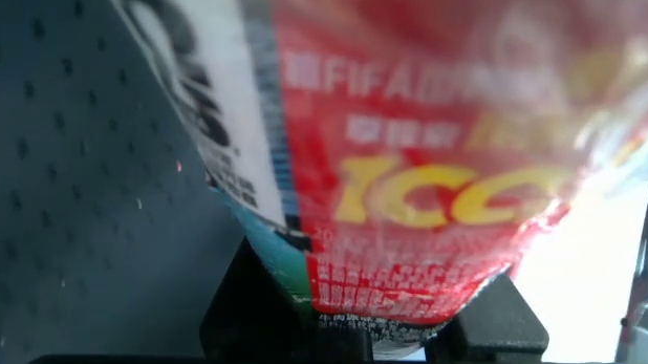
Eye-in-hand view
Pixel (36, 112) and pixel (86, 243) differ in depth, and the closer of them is pixel (36, 112).
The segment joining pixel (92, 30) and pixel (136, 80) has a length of 43 millimetres.
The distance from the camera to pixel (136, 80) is 246 millimetres.
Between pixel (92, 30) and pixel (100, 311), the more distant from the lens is pixel (100, 311).
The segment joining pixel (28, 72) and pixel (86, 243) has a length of 136 millimetres.
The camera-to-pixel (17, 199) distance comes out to 212 millimetres.
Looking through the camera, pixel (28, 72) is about 189 millimetres away.
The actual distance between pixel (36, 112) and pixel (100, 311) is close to 181 millimetres.
